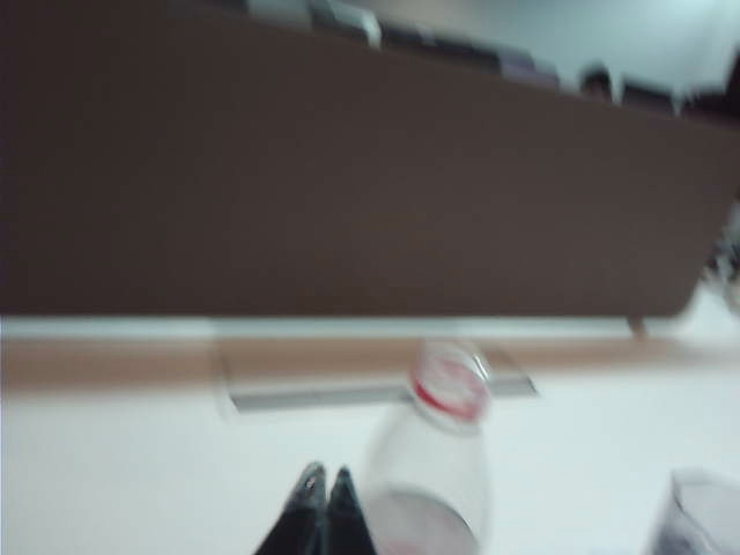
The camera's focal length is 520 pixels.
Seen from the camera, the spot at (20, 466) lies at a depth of 0.41m.
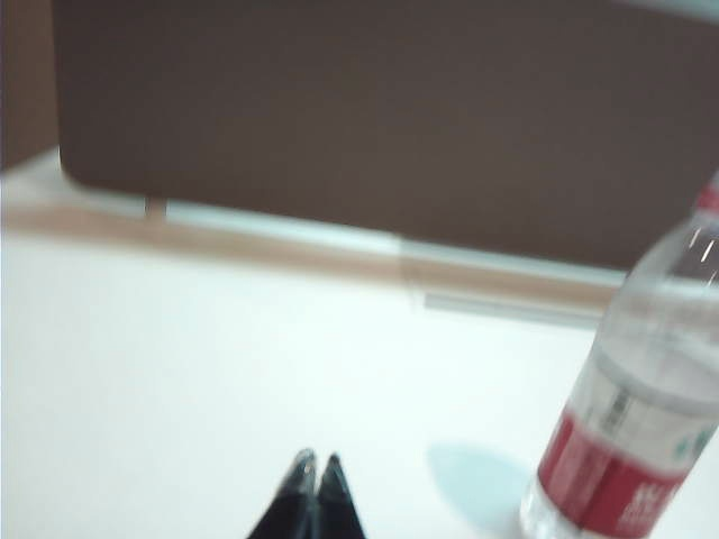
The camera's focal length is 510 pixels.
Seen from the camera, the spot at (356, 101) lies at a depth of 0.57m.
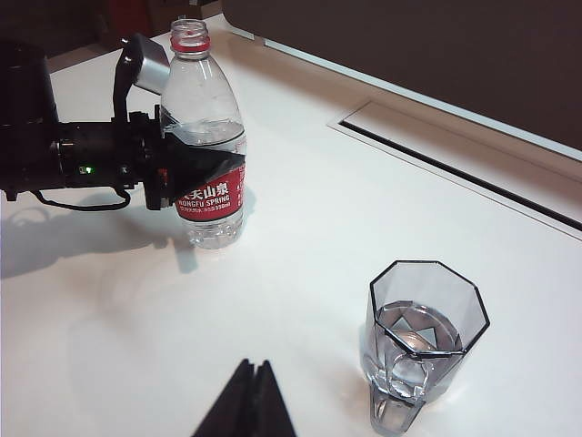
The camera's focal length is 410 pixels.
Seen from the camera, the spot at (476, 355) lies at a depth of 0.37m.
